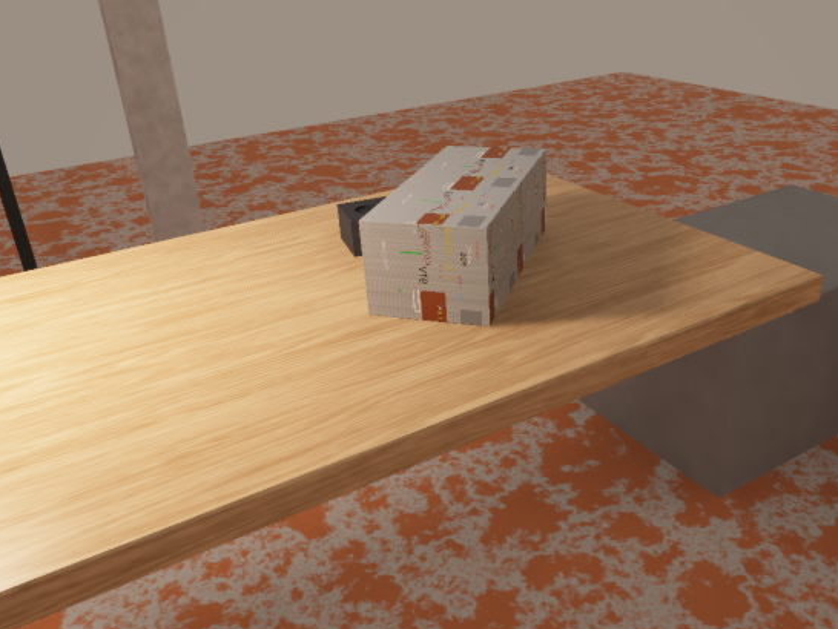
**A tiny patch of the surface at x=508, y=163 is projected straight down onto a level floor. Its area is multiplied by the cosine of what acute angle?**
0 deg

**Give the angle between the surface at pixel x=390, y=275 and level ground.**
90 deg

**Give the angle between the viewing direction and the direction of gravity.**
63 deg

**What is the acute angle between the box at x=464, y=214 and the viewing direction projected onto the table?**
22 deg

